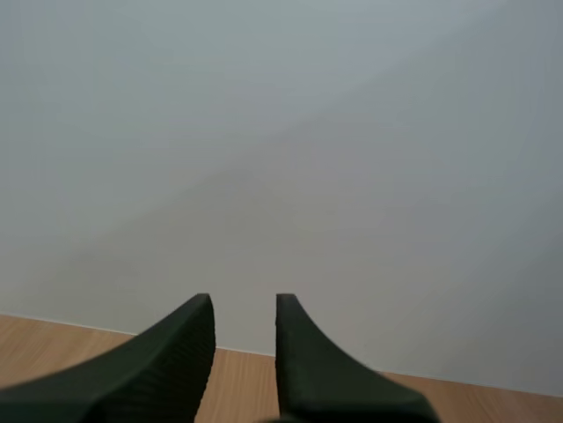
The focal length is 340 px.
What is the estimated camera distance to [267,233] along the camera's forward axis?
0.390m

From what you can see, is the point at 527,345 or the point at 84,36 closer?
the point at 84,36

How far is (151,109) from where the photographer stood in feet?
1.123

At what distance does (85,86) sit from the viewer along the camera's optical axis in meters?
0.337

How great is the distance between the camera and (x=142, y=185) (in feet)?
1.235

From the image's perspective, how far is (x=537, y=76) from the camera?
30.9 centimetres

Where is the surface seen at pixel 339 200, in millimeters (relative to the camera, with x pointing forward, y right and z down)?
(369, 60, -16)

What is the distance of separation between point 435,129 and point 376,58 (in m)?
0.091

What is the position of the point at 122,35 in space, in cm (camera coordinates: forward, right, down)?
(31.6, -15.1, -16.8)

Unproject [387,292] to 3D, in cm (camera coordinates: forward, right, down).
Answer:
(41.2, 12.6, 9.3)

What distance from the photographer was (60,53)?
0.326 meters

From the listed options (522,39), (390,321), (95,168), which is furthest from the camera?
(390,321)

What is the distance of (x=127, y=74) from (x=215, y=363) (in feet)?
1.152

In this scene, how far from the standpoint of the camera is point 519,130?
329 millimetres

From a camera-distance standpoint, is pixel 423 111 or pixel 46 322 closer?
pixel 423 111

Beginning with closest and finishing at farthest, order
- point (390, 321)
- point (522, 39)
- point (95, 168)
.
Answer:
point (522, 39), point (95, 168), point (390, 321)

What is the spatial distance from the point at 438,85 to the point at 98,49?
0.324 m

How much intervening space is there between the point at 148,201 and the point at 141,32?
17.1 centimetres

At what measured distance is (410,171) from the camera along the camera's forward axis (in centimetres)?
35.2

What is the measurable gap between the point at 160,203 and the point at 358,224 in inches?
8.78

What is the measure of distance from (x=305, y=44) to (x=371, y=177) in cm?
14.5

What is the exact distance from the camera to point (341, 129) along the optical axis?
13.36 inches

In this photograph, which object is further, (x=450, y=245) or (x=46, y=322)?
(x=46, y=322)
